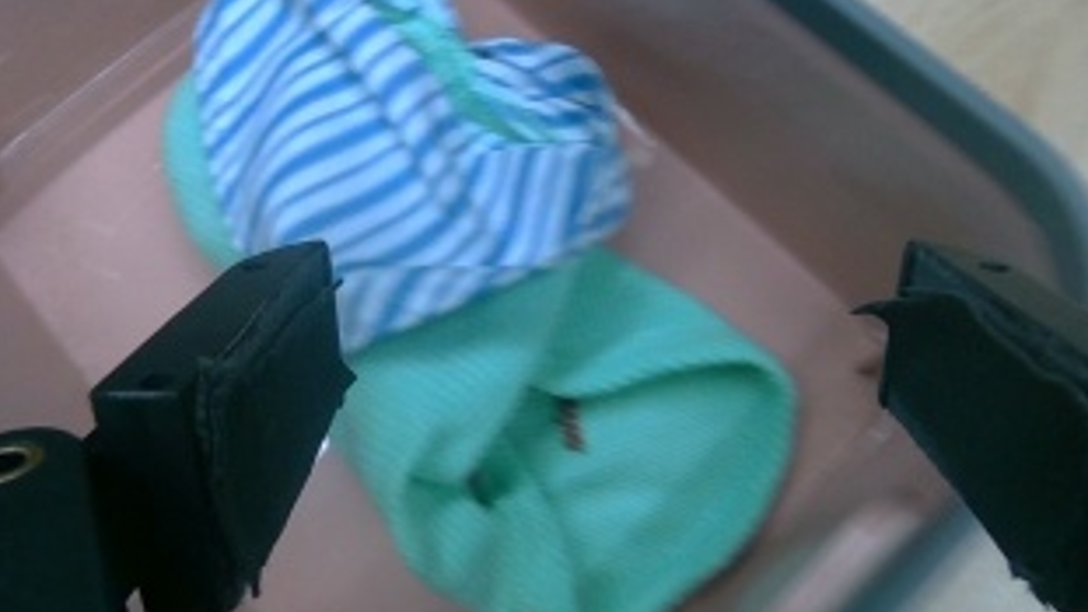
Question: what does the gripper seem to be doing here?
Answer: picking up fabric items

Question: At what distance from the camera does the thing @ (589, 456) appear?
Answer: 20.4 centimetres

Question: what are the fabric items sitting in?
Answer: a clear plastic bin

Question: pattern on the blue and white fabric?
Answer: striped

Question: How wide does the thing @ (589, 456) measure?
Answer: 10.0 centimetres

